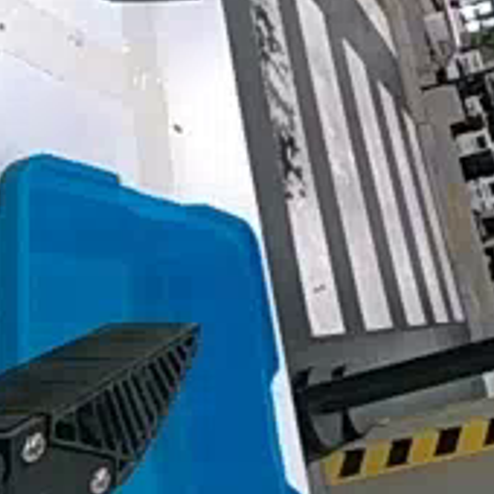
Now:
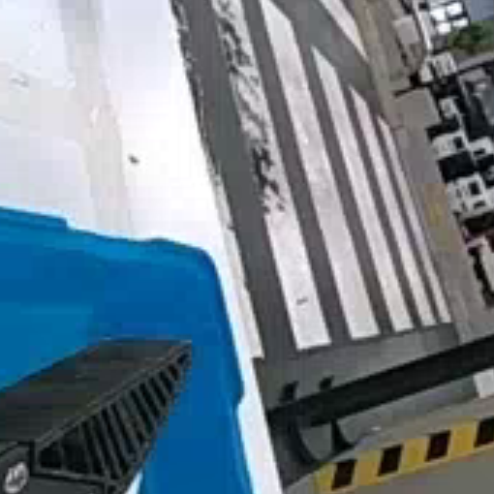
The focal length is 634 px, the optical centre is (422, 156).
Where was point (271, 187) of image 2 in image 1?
[295, 173]
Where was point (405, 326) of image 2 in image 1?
[418, 321]
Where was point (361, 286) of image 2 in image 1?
[378, 278]
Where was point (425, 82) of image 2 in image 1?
[452, 79]
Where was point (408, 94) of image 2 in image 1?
[434, 90]
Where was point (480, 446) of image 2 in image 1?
[491, 444]
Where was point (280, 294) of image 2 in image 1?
[298, 281]
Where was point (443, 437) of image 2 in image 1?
[453, 433]
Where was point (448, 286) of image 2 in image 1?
[463, 284]
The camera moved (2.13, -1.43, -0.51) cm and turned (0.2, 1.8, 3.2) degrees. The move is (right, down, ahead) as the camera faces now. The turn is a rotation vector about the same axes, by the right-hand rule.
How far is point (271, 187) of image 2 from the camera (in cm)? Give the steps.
In image 1: (295, 173)
Lens distortion: small
Corrected for the turn = (295, 173) rotated by (-0.2, -1.8, -3.2) degrees = (275, 183)
Disparity in x = 275 - 271 = 4 px, too small to triangulate
Estimated depth ~ 301.7 cm
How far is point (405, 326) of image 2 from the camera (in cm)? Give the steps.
In image 1: (418, 321)
Lens distortion: small
Corrected for the turn = (418, 321) rotated by (-0.2, -1.8, -3.2) degrees = (407, 324)
Disparity in x = 407 - 405 = 2 px, too small to triangulate
Estimated depth ~ 461.8 cm
